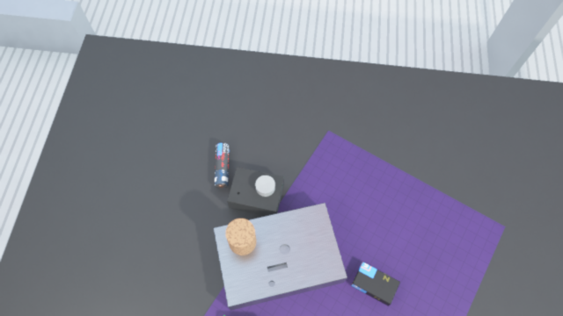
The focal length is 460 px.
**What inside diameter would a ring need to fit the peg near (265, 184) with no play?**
2.9 cm

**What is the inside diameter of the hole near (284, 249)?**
1.5 cm

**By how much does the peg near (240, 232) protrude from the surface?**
4.5 cm

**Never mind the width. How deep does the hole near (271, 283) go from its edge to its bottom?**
0.8 cm

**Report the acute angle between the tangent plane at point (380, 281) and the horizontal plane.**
0 deg

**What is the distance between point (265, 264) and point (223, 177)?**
15.5 cm

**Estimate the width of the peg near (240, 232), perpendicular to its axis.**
3.9 cm

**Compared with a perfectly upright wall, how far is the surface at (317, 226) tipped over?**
90 deg

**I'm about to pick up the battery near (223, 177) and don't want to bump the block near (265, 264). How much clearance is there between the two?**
7.1 cm

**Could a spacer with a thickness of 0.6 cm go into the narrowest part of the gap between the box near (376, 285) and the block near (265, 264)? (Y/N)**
Y

